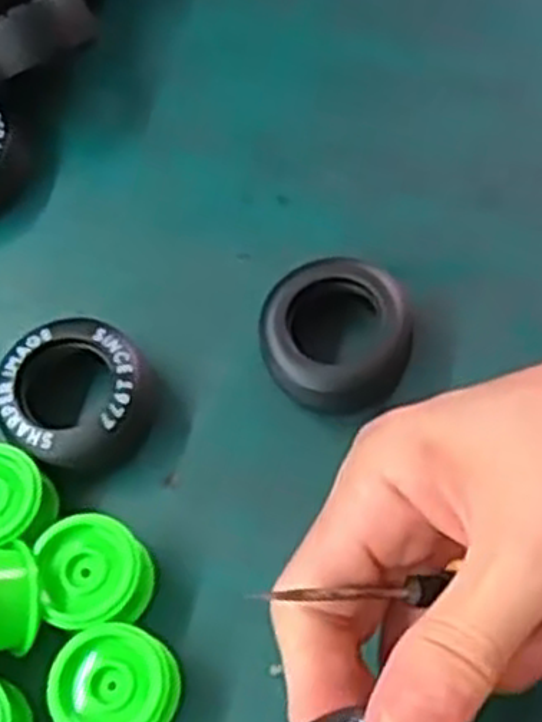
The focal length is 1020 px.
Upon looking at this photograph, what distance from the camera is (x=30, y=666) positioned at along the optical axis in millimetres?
314

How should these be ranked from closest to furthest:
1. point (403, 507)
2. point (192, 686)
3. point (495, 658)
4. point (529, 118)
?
point (495, 658), point (403, 507), point (192, 686), point (529, 118)

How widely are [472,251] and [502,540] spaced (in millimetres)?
158

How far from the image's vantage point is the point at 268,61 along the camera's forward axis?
40.6 centimetres

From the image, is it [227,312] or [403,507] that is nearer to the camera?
[403,507]

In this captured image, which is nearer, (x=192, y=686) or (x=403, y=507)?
(x=403, y=507)

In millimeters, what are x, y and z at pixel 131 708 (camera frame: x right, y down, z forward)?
(-39, 98, 290)

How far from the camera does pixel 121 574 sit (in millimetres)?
306

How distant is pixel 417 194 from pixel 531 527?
0.178m

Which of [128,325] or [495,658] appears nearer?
[495,658]

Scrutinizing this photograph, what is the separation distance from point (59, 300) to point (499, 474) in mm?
196

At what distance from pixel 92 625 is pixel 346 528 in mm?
96

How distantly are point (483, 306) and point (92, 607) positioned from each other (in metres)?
0.162

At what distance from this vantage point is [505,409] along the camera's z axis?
0.781 feet

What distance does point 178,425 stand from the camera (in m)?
0.345

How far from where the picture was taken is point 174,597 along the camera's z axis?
0.318m

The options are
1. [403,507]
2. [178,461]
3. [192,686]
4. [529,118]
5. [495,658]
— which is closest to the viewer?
[495,658]

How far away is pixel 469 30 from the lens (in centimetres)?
40.7

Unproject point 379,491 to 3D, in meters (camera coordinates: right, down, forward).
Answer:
(0.026, 0.031, 0.242)

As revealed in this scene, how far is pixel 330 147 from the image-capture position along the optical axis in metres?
0.387

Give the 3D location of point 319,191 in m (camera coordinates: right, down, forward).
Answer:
(0.018, -0.062, 0.376)

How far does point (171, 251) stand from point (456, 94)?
12.8 cm

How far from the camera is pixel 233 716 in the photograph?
0.303 m
